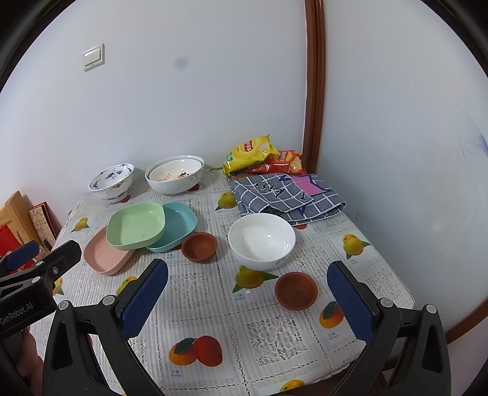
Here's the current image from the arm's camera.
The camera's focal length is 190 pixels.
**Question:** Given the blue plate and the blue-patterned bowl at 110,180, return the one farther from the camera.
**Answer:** The blue-patterned bowl.

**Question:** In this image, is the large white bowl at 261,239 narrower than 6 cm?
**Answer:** Nope.

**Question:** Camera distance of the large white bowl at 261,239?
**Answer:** 38.7 cm.

